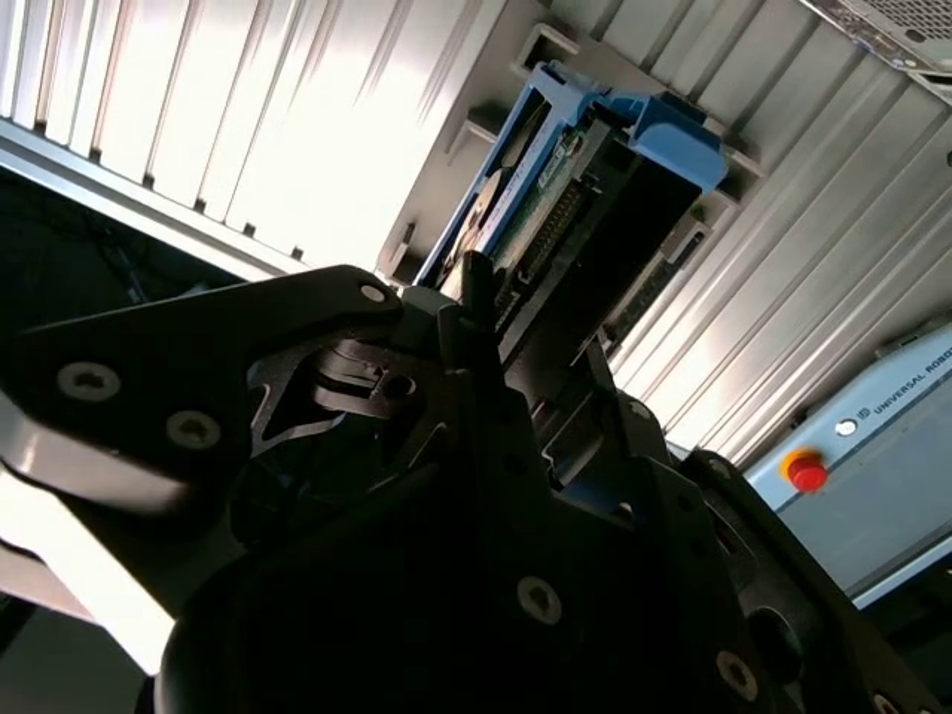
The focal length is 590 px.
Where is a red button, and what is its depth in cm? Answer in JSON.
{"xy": [808, 475], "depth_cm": 49.8}
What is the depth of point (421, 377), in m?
0.113
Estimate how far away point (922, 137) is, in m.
0.413
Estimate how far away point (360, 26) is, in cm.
38.5
